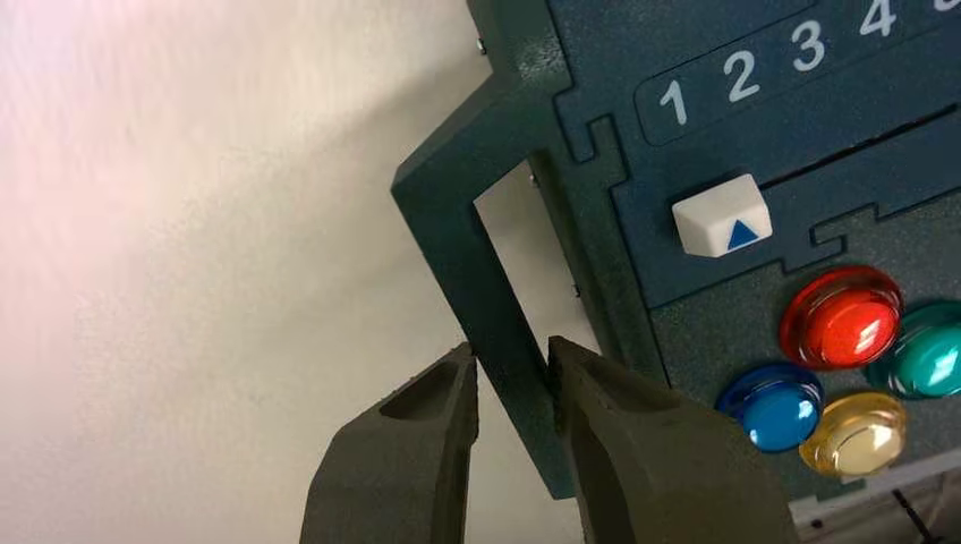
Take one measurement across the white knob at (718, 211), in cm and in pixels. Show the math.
Actual size ≈ 1.6 cm
Edges: (709, 188), (735, 251)
Size in pixels = sqrt((735 - 709)^2 + (251 - 188)^2) = 68 px
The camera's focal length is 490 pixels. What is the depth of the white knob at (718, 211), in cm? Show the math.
Depth = focal length * actual size / size in pixels = 490 * 1.6 / 68 = 11.5 cm
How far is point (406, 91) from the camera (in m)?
0.18
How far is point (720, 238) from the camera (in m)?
0.11
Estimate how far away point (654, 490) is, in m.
0.07
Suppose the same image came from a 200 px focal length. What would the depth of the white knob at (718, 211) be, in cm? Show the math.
Depth = focal length * actual size / size in pixels = 200 * 1.6 / 68 = 4.7 cm
